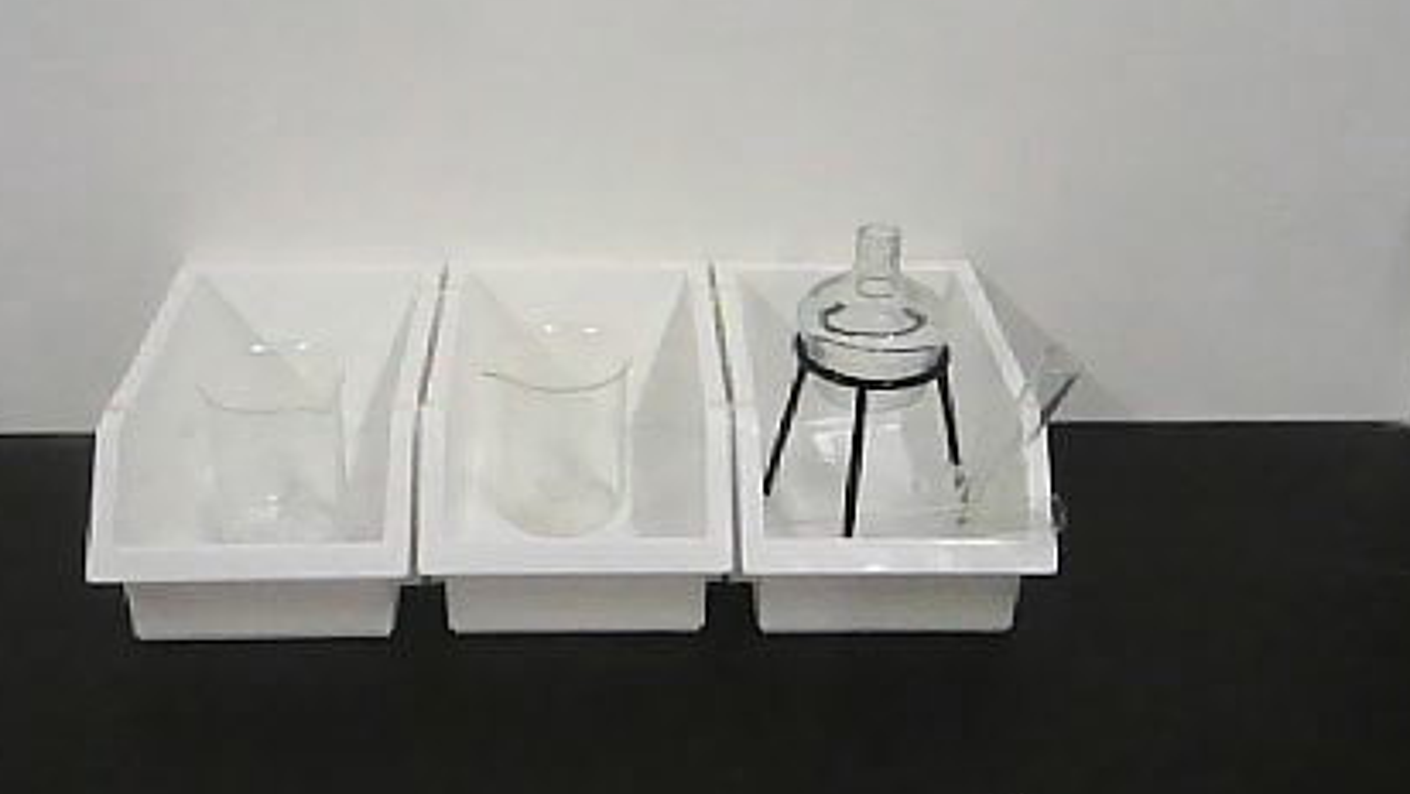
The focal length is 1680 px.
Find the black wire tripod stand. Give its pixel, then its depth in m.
(857, 385), 0.860 m
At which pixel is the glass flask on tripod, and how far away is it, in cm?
(870, 340), 88.5 cm
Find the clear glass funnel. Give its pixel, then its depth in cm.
(1007, 385), 88.8 cm
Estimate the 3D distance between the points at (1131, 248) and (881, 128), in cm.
17.2
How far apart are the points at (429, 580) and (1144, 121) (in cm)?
48.7
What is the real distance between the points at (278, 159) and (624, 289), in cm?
21.5
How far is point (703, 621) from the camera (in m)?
0.850
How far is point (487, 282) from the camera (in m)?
1.000
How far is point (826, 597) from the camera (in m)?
0.843
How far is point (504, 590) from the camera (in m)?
0.840
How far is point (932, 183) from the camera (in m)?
0.987
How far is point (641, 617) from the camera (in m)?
0.851
